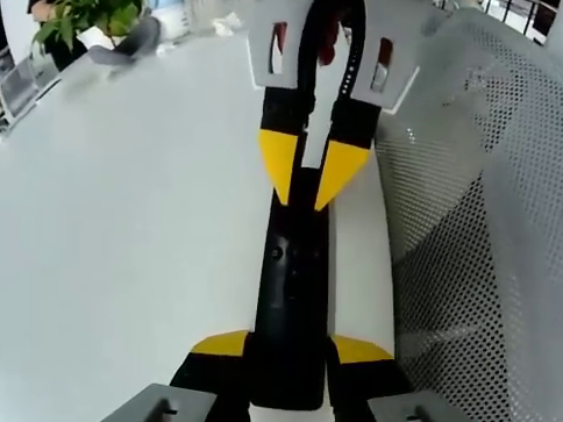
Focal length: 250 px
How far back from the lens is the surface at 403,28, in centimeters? 7.9
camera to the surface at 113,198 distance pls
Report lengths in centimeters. 18.8
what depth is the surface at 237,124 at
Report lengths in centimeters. 23.1
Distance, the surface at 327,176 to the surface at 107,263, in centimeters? 17.3
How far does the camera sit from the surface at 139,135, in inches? 9.2
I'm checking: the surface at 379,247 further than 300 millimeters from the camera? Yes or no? no
